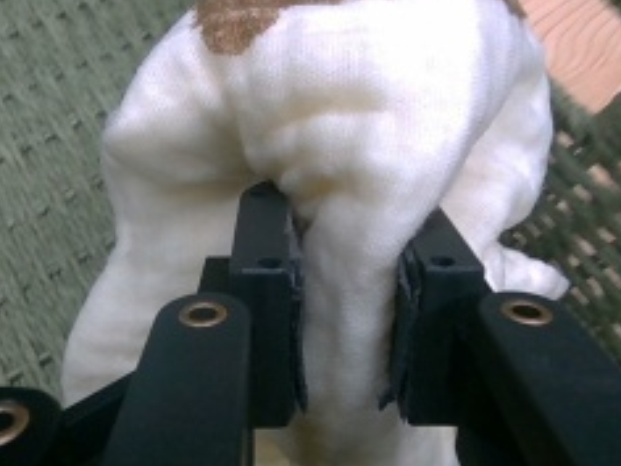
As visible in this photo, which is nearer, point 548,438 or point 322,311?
point 548,438

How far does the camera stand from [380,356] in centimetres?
9.5

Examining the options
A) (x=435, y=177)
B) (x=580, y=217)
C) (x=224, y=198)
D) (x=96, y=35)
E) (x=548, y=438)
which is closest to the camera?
(x=548, y=438)

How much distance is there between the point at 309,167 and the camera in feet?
0.314

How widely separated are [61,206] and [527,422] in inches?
7.00

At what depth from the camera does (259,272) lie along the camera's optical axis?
0.080 metres

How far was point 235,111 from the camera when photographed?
10.0 centimetres

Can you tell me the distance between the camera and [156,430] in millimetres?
55

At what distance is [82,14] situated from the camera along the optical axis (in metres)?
0.229

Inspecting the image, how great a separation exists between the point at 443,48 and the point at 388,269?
3.7 centimetres

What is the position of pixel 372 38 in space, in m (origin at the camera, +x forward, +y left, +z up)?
(0.092, -0.010, 0.031)

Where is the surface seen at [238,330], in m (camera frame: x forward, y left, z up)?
(0.071, 0.009, -0.012)

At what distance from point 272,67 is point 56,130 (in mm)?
144

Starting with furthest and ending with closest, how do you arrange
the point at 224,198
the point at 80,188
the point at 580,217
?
the point at 80,188 > the point at 580,217 > the point at 224,198

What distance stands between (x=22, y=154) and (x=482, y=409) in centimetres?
18.7

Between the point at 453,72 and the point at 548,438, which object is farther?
the point at 453,72

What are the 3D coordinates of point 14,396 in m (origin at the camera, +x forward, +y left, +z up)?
(0.062, 0.033, -0.018)

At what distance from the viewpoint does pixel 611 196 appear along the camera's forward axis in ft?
0.521

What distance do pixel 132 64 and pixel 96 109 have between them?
0.024m

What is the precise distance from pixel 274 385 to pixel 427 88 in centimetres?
5.2

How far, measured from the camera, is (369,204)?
0.297 ft

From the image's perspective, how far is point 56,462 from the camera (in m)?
0.058

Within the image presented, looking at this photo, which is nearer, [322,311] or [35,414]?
[35,414]
